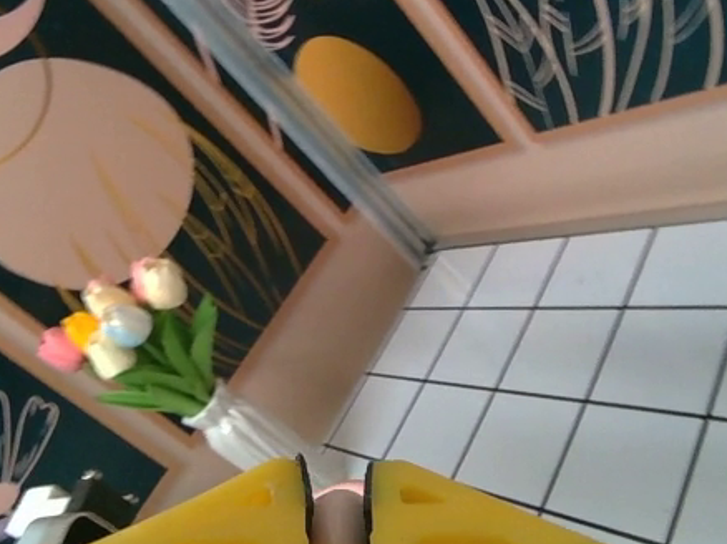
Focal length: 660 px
Can you tell how far point (x=678, y=97) is from the camera?
(A) 103.7 cm (B) 17.3 cm (C) 57.1 cm (D) 31.4 cm
Answer: C
From where the camera is, is point (x=397, y=196) the more distant one compared to point (x=121, y=110)?
(A) No (B) Yes
Answer: B
What distance separates point (x=412, y=133) from the camera?
(A) 49.1 cm (B) 79.2 cm
Answer: B
Please tell me the depth of point (x=593, y=72) as seen from the camera.
(A) 168.8 cm (B) 100.0 cm (C) 59.3 cm (D) 35.1 cm
Answer: C
Depth reading at point (x=332, y=519)?
(A) 8.9 cm (B) 17.3 cm
Answer: A
camera to point (x=379, y=155) distance pls
(A) 86.1 cm (B) 201.8 cm (C) 131.8 cm (D) 56.2 cm
Answer: A
Determine the distance from point (x=397, y=196) to point (x=121, y=110).
(A) 38.0 cm (B) 81.0 cm
Answer: A
